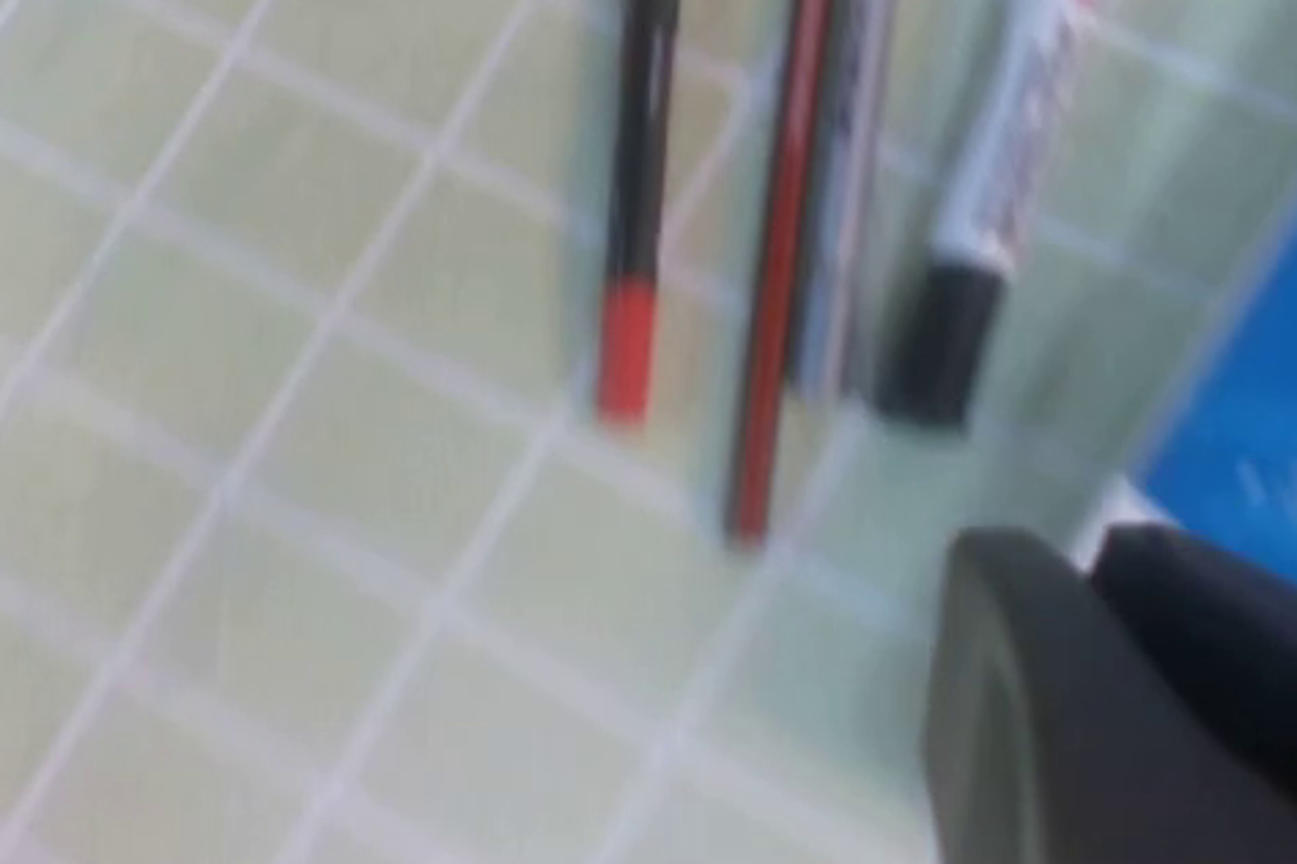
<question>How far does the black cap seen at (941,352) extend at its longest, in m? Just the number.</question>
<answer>0.029</answer>
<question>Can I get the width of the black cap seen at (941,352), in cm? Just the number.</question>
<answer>1.4</answer>
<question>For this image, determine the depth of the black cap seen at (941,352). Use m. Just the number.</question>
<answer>0.298</answer>
